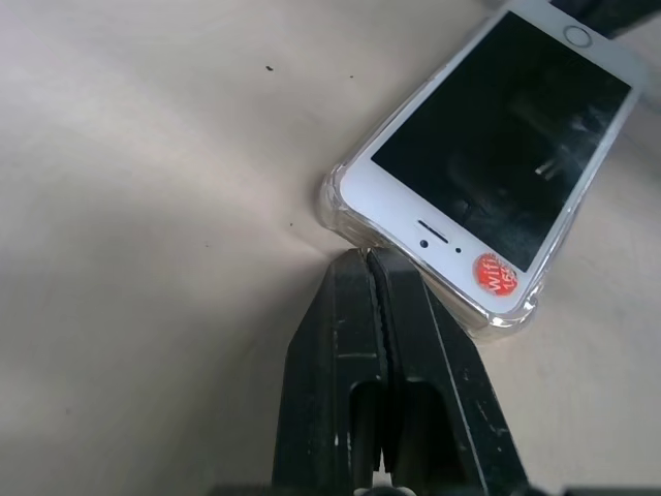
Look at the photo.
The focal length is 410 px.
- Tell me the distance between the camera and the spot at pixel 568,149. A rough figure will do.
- ~5 inches
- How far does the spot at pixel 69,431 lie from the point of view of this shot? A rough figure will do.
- ~3 inches
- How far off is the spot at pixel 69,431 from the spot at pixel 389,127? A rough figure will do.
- ~4 inches
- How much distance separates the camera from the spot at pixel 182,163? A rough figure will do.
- ~4 inches
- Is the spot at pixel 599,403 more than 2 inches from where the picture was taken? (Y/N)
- Y
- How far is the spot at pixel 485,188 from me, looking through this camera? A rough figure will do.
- ~4 inches
